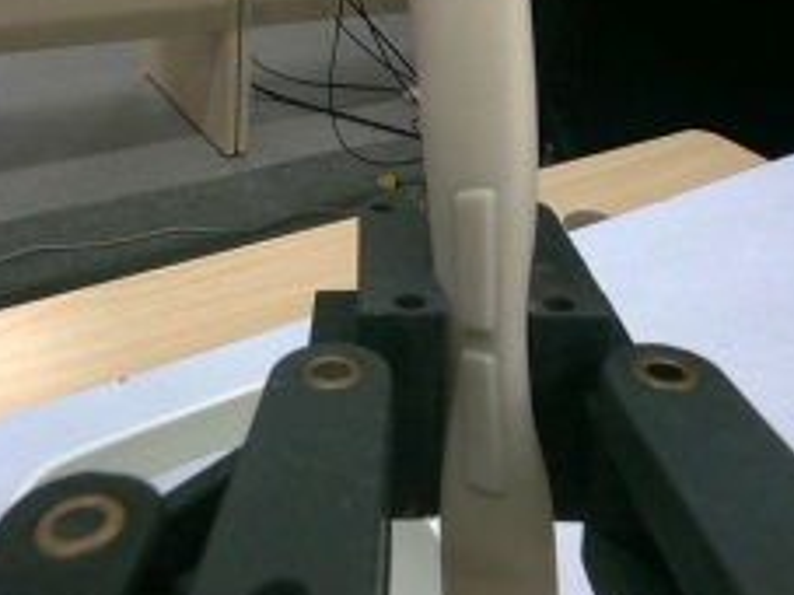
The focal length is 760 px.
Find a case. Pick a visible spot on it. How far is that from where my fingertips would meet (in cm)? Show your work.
Where the fingertips would meet: pixel (451, 249), depth ~ 11.4 cm
Case: pixel (477, 131), depth ~ 8.0 cm
Ahead = object depth - fingertip depth = 8.0 - 11.4 = -3.4 cm
Right of the fingertips ~ 0.0 cm
Down from the fingertips ~ -1.5 cm
Total distance = sqrt(ahead**2 + right**2 + down**2) = sqrt((-3.4)**2 + 0.0**2 + (-1.5)**2) = 3.7 cm
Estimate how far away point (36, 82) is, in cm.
203.3
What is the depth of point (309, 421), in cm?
6.5
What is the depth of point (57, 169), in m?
1.687
